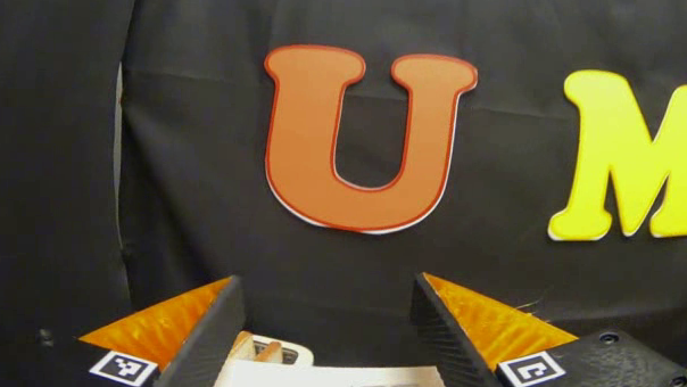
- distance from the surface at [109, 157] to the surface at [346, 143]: 15 inches.
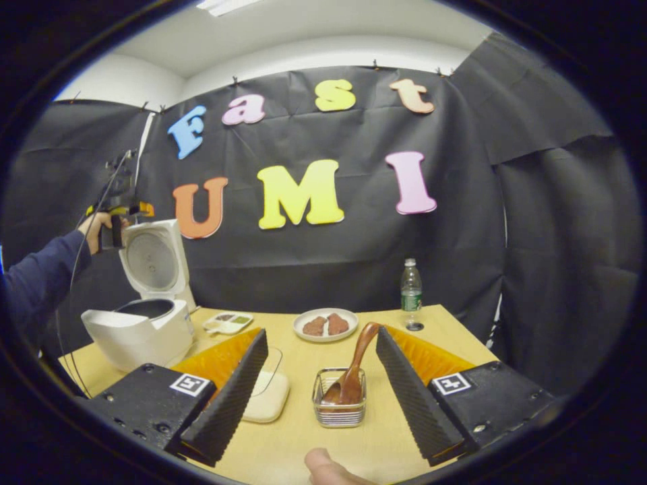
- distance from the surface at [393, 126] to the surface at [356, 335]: 39 inches.
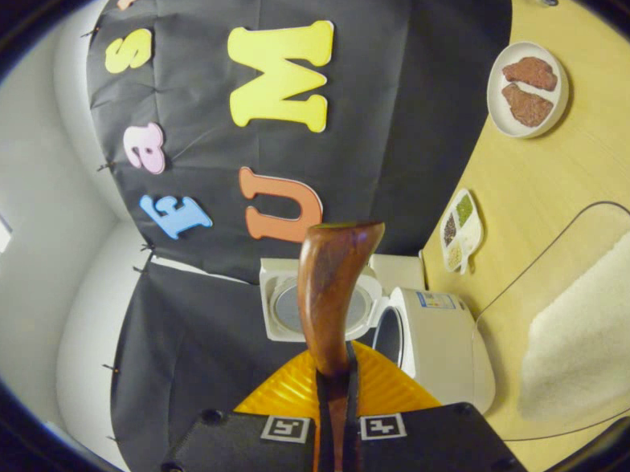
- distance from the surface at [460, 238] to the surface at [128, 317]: 62 inches.
